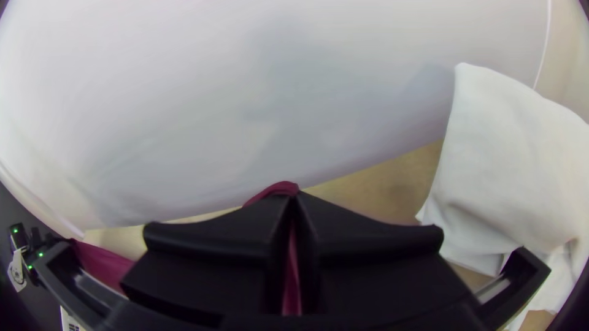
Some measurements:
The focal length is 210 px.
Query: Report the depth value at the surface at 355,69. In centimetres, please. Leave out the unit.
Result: 24.4
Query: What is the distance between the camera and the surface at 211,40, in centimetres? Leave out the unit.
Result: 19.2
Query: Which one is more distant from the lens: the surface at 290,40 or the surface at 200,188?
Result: surface at 200,188
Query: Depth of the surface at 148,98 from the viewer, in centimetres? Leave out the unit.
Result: 22.4
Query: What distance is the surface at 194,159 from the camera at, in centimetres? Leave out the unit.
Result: 31.5
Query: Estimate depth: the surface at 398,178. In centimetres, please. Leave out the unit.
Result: 21.5
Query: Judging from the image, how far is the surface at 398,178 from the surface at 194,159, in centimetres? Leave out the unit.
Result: 29.7
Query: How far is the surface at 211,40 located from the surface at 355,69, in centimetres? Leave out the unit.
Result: 17.1
